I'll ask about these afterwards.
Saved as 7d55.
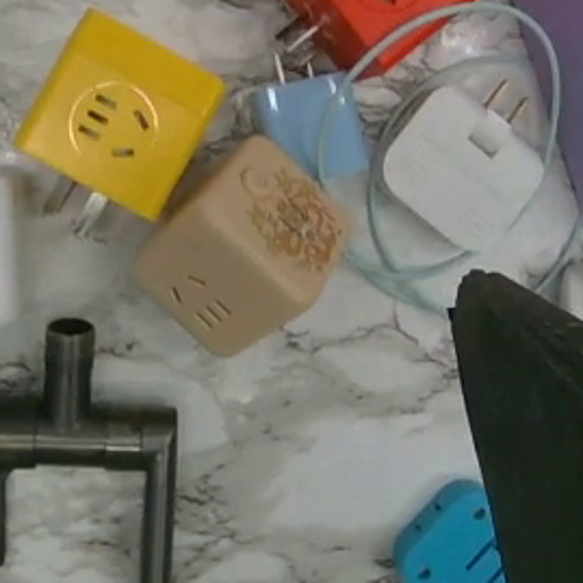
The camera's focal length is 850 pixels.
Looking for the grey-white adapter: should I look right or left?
Right
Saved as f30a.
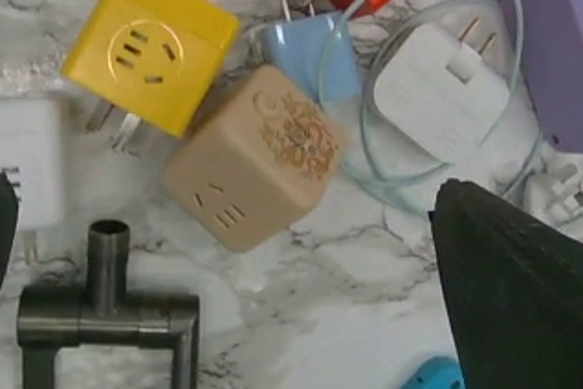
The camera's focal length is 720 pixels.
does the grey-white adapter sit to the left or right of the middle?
Right
